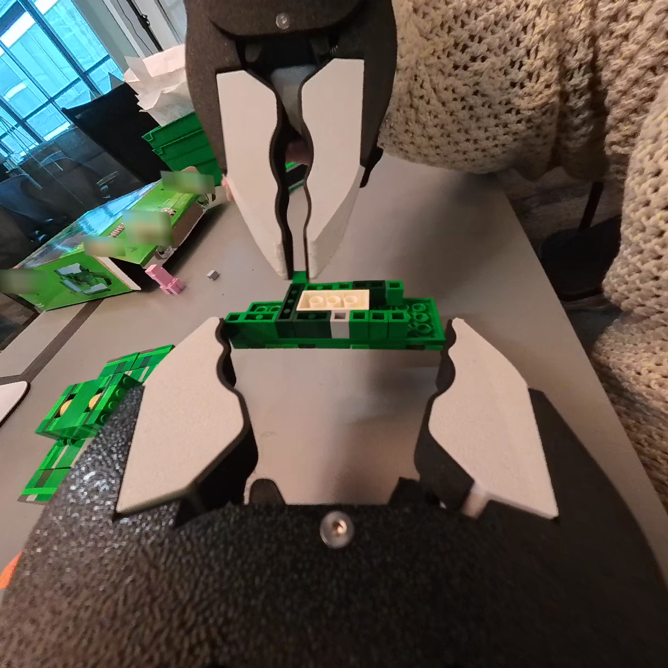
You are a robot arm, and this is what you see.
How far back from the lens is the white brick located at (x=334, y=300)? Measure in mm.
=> About 130 mm.
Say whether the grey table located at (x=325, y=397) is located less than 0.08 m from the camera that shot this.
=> no
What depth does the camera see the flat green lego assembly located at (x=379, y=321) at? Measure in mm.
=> Approximately 114 mm.
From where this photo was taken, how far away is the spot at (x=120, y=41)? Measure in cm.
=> I'd say 299.4 cm.
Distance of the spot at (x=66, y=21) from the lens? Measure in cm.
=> 302.9 cm or so.
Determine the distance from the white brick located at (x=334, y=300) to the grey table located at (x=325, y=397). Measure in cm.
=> That's roughly 8.0 cm.
